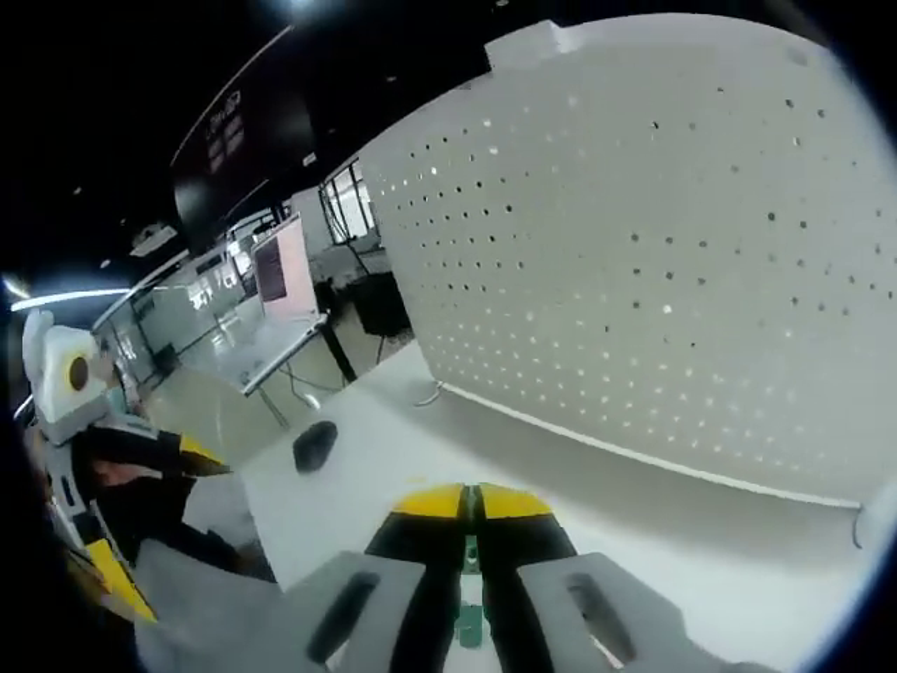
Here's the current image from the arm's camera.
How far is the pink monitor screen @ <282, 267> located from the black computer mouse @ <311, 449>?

47.4 centimetres

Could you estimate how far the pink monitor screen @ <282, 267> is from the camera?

61.3 centimetres

